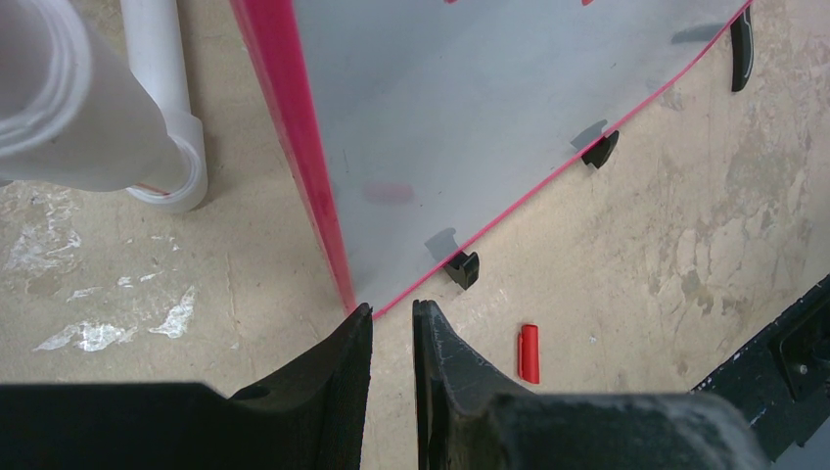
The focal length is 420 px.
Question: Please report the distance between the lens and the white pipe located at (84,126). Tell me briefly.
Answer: I'd say 10.4cm.

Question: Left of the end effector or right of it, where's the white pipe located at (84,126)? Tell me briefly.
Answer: Easy: left.

